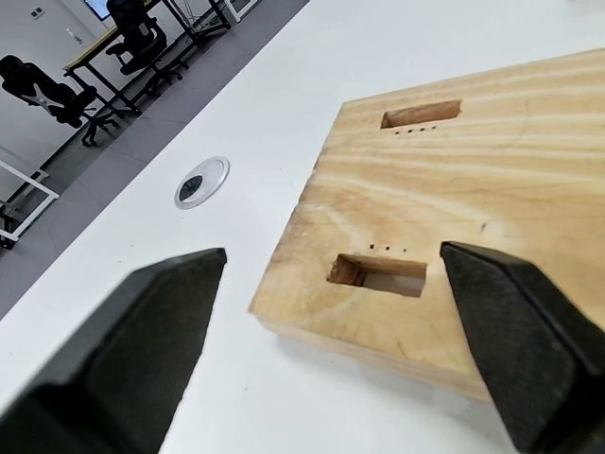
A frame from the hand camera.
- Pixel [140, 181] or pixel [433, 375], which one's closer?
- Pixel [433, 375].
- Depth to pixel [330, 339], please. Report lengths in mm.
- Roughly 114 mm.
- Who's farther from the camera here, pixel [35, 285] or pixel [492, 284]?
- Pixel [35, 285].
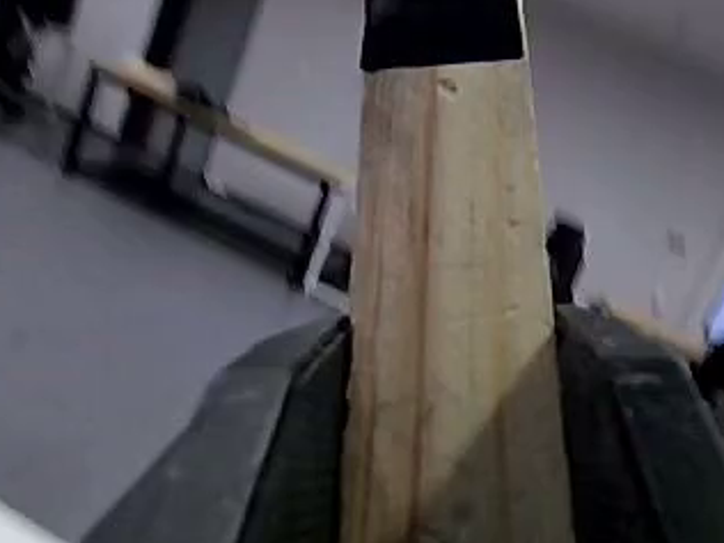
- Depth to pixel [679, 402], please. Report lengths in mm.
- Roughly 70 mm.
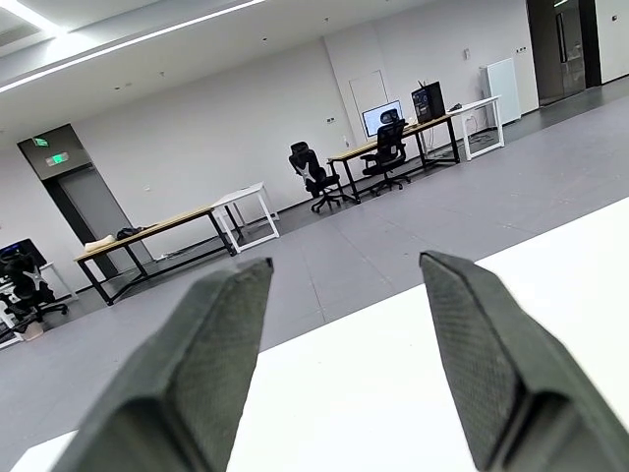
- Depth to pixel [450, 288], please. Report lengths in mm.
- Roughly 77 mm.
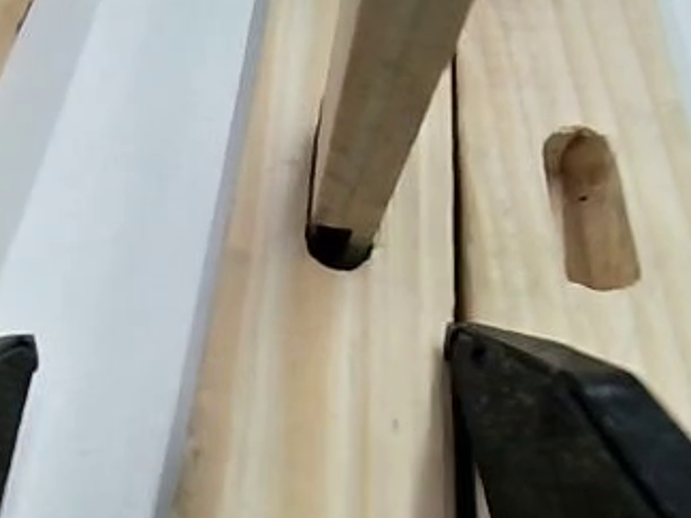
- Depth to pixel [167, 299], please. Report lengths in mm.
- Roughly 122 mm.
